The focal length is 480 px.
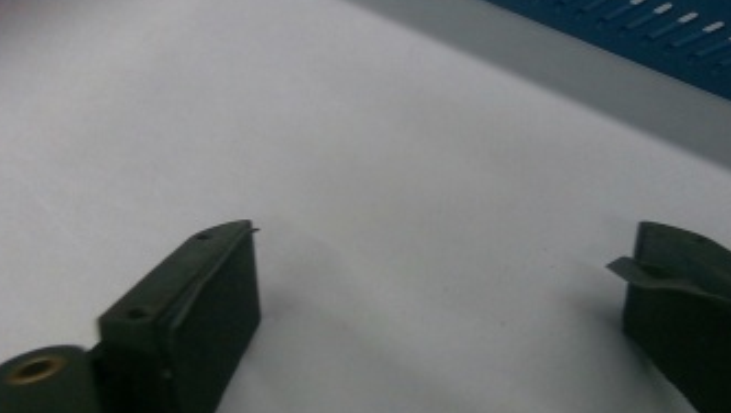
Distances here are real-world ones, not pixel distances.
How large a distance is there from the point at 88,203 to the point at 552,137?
0.118 m

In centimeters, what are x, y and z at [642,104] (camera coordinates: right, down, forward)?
(7.6, -2.8, 12.7)

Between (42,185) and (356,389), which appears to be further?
(42,185)

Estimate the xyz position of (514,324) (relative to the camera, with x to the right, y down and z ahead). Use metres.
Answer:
(0.032, 0.025, 0.099)

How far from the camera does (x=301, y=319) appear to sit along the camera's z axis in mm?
103

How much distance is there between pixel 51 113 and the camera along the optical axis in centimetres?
13.7

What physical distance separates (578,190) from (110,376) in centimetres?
10.3

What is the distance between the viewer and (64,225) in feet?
0.388

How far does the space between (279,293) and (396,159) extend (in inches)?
1.74

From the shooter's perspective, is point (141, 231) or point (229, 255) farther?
point (141, 231)

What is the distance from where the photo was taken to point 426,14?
0.149 metres

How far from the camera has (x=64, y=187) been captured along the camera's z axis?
0.124 metres

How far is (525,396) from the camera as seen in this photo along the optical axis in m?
0.092

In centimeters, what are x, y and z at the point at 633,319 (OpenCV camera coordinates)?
(4.9, 2.1, 8.3)

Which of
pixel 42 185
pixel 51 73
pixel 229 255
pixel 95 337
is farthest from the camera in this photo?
pixel 51 73

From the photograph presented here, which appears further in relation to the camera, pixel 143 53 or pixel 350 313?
pixel 143 53

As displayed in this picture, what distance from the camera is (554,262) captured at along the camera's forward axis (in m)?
0.106

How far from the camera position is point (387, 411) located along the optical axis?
0.093 metres

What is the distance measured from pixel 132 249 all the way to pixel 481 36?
4.42 inches

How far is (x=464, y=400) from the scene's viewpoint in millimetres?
92

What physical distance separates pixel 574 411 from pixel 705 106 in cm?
9.3

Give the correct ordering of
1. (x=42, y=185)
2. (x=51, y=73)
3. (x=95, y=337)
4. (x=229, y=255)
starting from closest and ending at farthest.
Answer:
1. (x=229, y=255)
2. (x=95, y=337)
3. (x=42, y=185)
4. (x=51, y=73)

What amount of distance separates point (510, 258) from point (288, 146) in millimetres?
63
